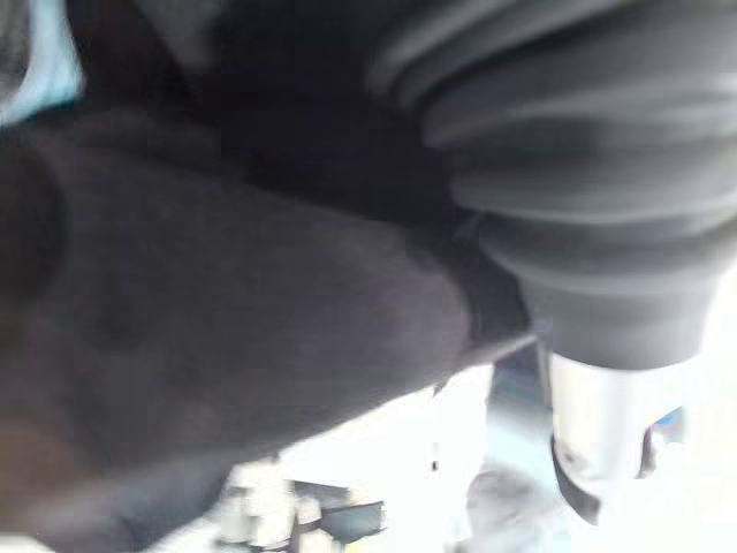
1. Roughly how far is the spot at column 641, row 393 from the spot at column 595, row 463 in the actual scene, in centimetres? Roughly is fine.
About 6 centimetres
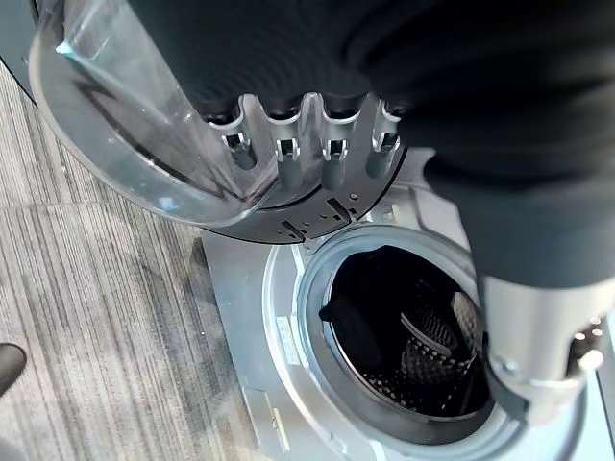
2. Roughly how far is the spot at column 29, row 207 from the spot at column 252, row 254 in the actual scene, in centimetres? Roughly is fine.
About 38 centimetres
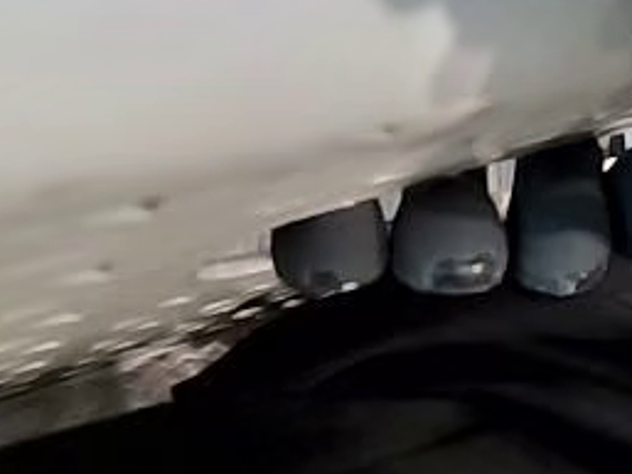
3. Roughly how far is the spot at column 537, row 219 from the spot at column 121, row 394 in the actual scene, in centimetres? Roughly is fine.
About 10 centimetres
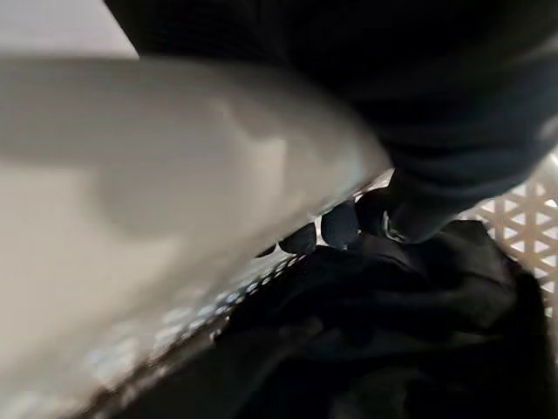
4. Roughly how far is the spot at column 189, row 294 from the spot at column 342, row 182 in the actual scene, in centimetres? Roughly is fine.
About 5 centimetres
